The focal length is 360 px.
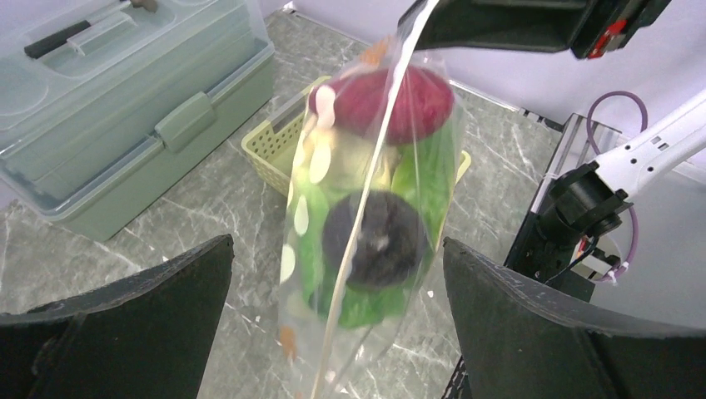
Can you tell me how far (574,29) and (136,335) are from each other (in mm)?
204

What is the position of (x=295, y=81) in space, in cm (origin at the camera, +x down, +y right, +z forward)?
(-24.9, -11.6, 74.0)

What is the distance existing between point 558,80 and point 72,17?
2.642 feet

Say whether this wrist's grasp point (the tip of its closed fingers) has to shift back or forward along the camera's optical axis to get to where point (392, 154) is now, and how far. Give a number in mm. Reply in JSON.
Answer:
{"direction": "forward", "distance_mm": 35}

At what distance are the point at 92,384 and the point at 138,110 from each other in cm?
50.1

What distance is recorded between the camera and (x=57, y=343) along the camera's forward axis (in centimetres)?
6.0

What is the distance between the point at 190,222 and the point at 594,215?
0.571m

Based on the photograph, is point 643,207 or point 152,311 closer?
point 152,311

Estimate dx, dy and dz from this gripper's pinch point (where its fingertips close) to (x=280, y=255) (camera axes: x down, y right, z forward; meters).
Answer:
(0.063, -0.102, 0.390)

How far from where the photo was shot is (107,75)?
0.436 m

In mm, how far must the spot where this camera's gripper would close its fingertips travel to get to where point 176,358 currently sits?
71

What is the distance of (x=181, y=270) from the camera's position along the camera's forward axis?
105mm

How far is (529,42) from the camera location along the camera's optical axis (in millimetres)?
173

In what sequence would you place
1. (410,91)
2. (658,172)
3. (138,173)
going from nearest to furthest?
1. (410,91)
2. (658,172)
3. (138,173)

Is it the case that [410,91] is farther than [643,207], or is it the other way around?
[643,207]

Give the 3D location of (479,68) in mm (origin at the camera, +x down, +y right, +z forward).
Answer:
(-285, 272, 765)

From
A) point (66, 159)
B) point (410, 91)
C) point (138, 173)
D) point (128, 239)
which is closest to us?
point (410, 91)

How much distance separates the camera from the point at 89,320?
68mm

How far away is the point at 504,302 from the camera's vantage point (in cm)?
8.9

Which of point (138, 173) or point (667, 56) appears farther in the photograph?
point (667, 56)

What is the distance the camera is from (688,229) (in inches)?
23.21

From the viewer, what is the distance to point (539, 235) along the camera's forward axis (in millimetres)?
552

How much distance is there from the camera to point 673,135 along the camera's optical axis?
0.394m

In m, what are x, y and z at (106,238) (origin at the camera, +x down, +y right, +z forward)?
(0.056, -0.371, 0.536)

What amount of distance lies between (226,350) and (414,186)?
0.395m

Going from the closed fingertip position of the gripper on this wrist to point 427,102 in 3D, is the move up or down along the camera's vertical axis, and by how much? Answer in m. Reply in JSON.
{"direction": "up", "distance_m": 0.069}

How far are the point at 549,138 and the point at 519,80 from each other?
0.143 m
